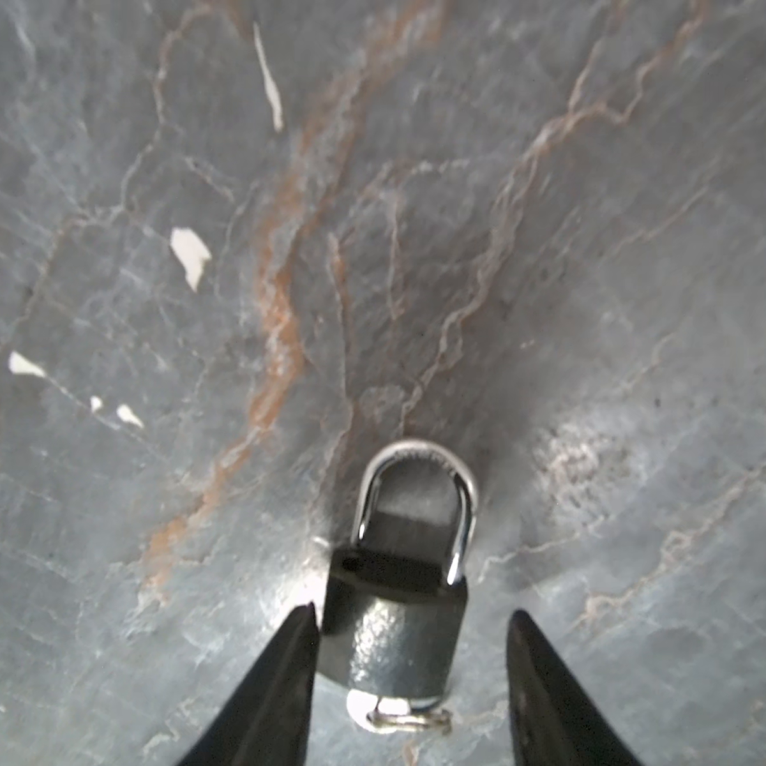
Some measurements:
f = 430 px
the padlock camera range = 0.090 m
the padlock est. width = 0.030 m
